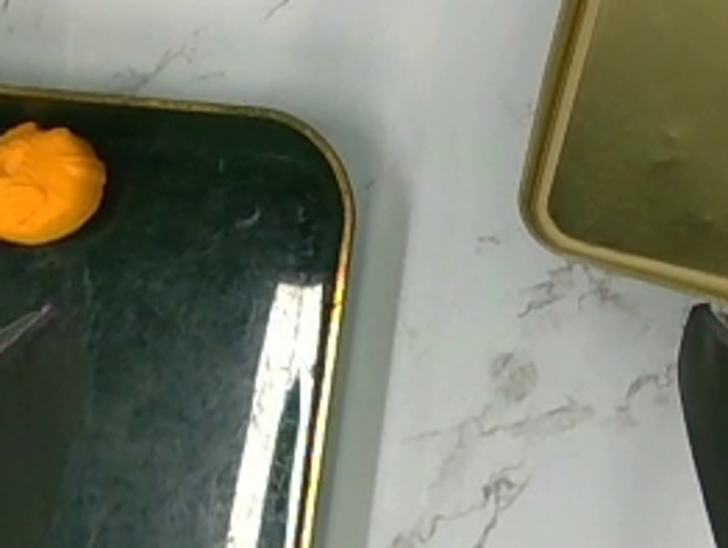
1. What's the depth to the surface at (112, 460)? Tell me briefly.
Close to 325 mm.
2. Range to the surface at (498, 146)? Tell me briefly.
302 mm.
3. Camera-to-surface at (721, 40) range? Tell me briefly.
Close to 282 mm.
